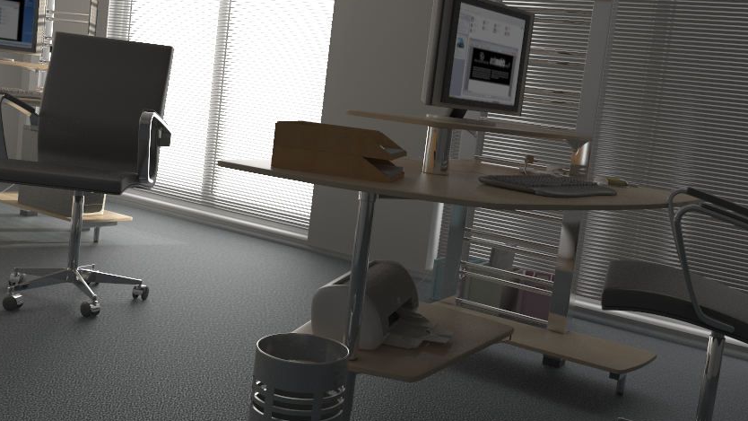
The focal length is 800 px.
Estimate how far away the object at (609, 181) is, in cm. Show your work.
Opposite edges: (593, 179), (629, 184)
Real span ≈ 13.1 cm
Apparent span = √((629 - 593)² + (184 - 179)²) = 36 px
Depth = focal length · real span / apparent span = 800 · 13.1 / 36 = 291.1 cm
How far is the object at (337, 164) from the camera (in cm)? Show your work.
Opposite edges: (272, 156), (403, 174)
Real span ≈ 35.0 cm
Apparent span = √((403 - 272)² + (174 - 156)²) = 132 px
Depth = focal length · real span / apparent span = 800 · 35.0 / 132 = 212.1 cm
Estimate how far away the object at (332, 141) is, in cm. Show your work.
Opposite edges: (274, 133), (405, 150)
Real span ≈ 34.9 cm
Apparent span = √((405 - 274)² + (150 - 133)²) = 132 px
Depth = focal length · real span / apparent span = 800 · 34.9 / 132 = 211.5 cm
